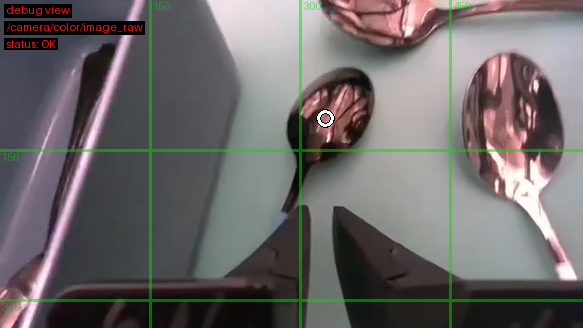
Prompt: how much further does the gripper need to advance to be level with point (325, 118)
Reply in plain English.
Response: Roughly 28 mm ahead of the tips.

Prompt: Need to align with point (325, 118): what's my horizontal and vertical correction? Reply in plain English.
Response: 3 mm to the right and 32 mm up.

